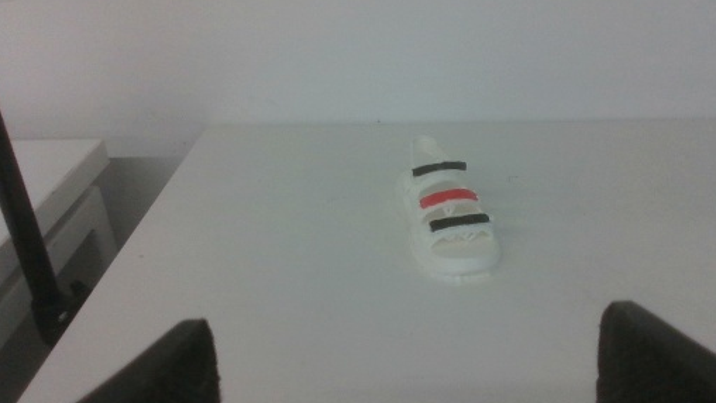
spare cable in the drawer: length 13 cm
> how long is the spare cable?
13 cm
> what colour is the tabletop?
white or light grey
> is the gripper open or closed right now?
The gripper is open, with its fingers wide apart.
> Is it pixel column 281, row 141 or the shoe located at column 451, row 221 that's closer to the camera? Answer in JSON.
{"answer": "shoe located at column 451, row 221"}
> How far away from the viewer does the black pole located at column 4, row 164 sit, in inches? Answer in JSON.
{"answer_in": 17.8}
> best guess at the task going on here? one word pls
Grasping
